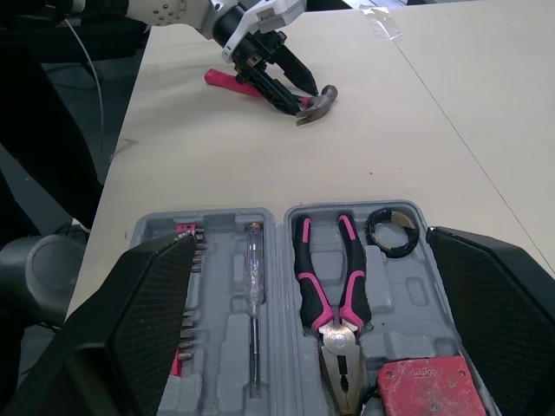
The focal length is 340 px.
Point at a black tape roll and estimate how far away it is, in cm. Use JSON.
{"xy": [382, 216], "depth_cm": 29.6}
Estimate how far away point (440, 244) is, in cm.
9.4
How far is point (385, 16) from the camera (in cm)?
61.7
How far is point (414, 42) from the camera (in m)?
0.548
